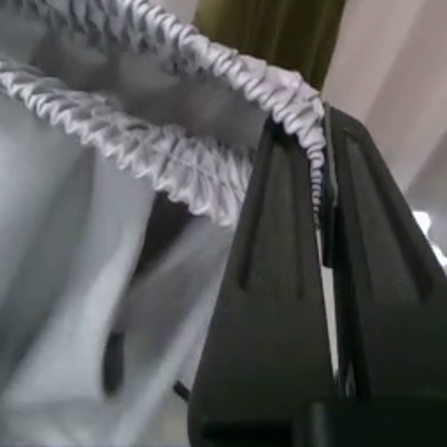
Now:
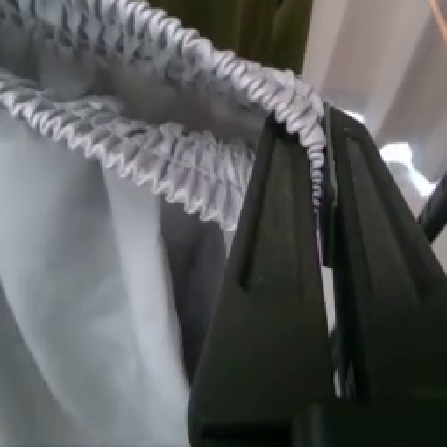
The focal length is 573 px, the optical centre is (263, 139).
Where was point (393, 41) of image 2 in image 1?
[432, 107]
